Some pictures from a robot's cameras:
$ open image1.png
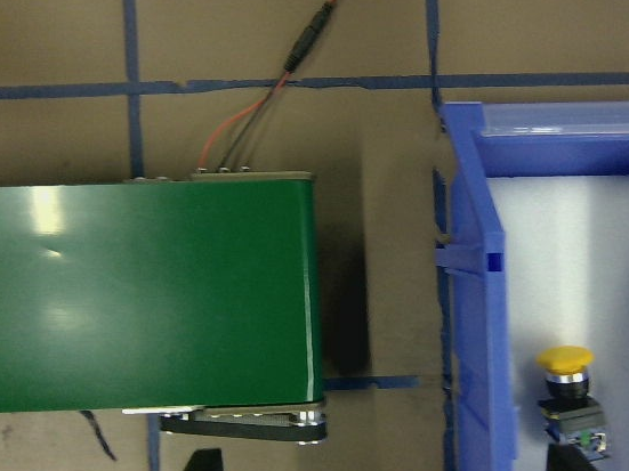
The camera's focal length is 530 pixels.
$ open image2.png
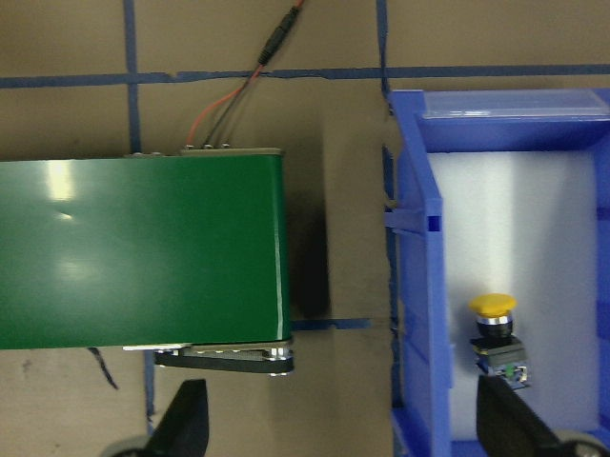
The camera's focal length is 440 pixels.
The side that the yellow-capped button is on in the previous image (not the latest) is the right.
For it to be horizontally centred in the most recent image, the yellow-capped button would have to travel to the left.
